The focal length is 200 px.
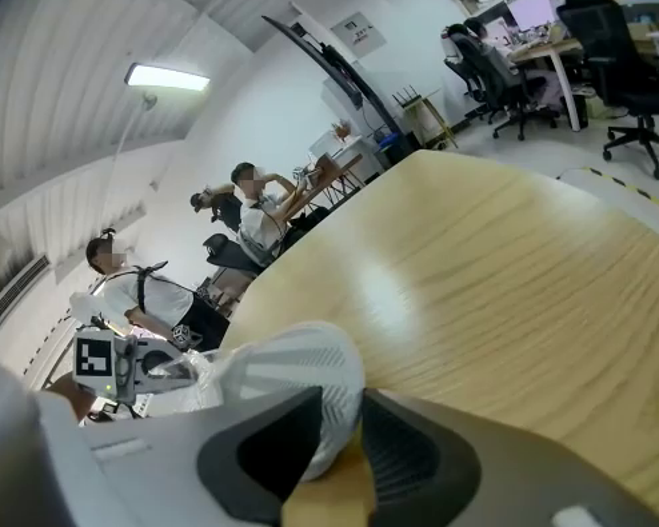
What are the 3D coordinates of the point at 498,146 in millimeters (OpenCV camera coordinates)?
(1645, -1247, 1521)

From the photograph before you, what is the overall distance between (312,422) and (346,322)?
0.384ft

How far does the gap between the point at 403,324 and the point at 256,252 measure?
1.833 metres

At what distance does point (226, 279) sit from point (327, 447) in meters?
4.367

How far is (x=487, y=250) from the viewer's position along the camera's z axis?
0.419 ft

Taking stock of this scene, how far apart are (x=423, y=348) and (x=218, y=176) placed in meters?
4.000

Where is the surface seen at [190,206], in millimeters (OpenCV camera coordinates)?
(-2670, -1155, 3489)

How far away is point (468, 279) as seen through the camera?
0.124m

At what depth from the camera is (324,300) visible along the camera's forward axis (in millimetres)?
244

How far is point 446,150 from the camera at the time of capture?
2.284m

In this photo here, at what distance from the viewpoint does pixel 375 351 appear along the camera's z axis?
0.138 meters

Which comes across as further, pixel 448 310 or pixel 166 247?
pixel 166 247

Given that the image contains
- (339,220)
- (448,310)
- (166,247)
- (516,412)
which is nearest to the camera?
(516,412)

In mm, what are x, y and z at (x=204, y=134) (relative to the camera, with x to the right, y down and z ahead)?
(-2088, -2207, 2882)

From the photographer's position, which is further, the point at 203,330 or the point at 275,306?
the point at 203,330

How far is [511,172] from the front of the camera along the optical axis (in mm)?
159

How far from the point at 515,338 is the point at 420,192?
0.771 ft

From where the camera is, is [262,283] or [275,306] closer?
[275,306]

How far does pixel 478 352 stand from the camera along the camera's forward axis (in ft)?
0.286

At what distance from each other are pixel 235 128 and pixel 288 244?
8.439 ft

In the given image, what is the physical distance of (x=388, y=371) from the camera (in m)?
0.118

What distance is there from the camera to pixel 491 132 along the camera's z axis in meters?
1.772

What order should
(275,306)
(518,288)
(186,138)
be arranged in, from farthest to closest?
(186,138) > (275,306) > (518,288)
